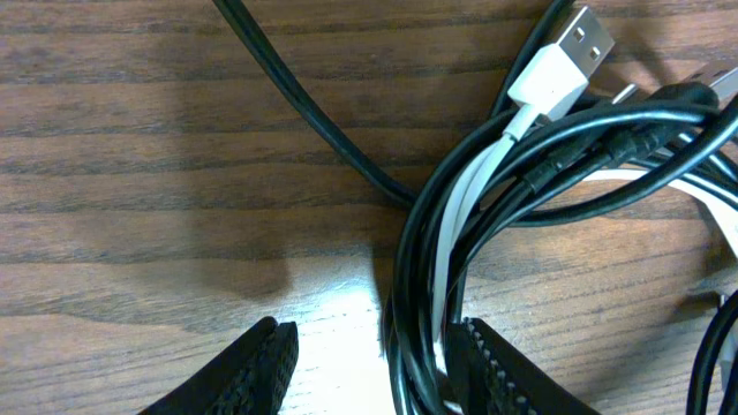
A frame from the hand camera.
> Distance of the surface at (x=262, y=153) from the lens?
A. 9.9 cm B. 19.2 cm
A
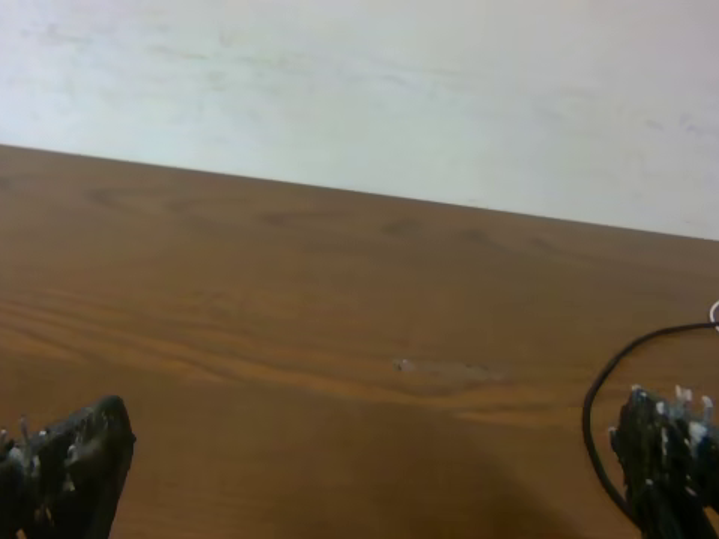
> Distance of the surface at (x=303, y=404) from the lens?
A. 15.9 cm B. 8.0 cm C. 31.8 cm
C
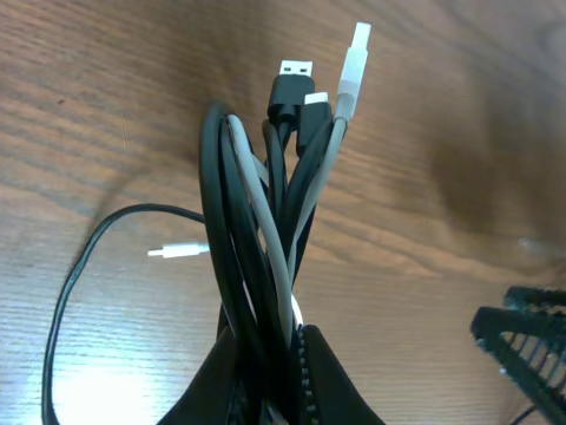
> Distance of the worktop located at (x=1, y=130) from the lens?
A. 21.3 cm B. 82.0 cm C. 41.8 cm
A
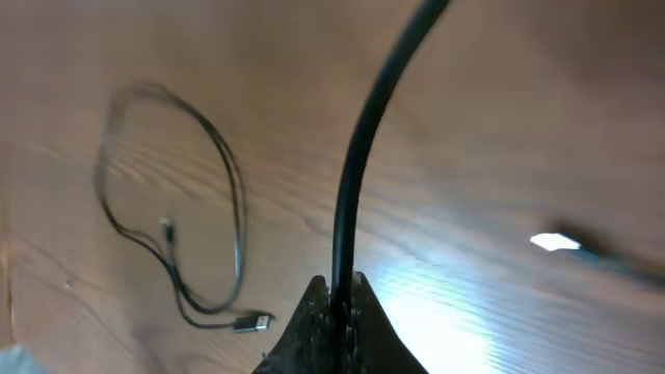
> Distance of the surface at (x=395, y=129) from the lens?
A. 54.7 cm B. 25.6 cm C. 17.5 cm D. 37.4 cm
B
